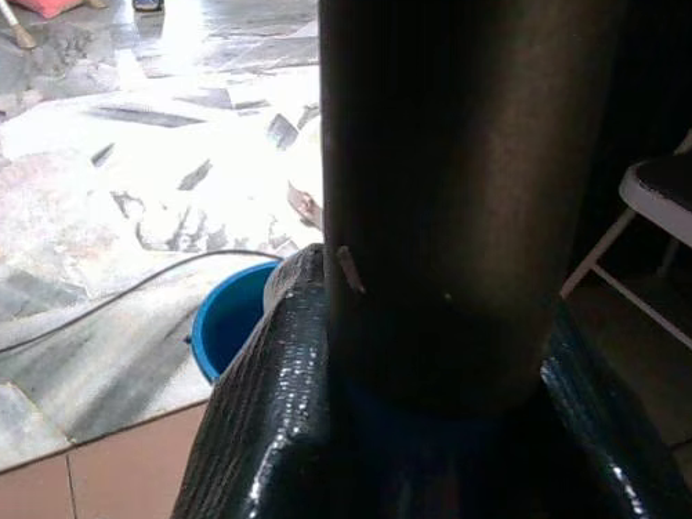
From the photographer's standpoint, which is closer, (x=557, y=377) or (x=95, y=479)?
(x=557, y=377)

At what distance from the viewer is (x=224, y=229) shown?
135.7 centimetres

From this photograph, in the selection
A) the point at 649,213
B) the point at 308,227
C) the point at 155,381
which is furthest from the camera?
the point at 308,227

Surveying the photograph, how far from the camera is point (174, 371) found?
1.049 m

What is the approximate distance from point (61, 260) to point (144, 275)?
0.631 feet

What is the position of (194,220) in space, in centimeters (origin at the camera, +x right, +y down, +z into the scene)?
(-37.2, -9.7, 137.7)

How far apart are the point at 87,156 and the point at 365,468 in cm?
168.4

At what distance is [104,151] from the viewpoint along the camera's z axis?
158.5 cm

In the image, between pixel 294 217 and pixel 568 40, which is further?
pixel 294 217

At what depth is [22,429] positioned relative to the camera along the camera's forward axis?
94.8cm

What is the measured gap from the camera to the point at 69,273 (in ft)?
3.988

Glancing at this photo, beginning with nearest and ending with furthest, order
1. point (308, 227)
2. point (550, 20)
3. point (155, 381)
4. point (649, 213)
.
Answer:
point (550, 20) < point (649, 213) < point (155, 381) < point (308, 227)

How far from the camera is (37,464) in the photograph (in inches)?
35.80

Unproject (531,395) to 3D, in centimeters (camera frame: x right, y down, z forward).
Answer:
(2.0, 1.5, 6.2)

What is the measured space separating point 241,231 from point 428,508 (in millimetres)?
1320

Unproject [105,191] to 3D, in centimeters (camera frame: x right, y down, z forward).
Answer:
(-61.8, -17.7, 144.6)

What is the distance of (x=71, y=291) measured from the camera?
3.866 ft

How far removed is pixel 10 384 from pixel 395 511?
1.133 metres

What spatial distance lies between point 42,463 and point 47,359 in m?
0.208

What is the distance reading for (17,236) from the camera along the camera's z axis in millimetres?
1294

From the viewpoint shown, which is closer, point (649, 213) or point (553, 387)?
point (553, 387)

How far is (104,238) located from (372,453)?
137.1cm

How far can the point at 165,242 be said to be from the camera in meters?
1.310
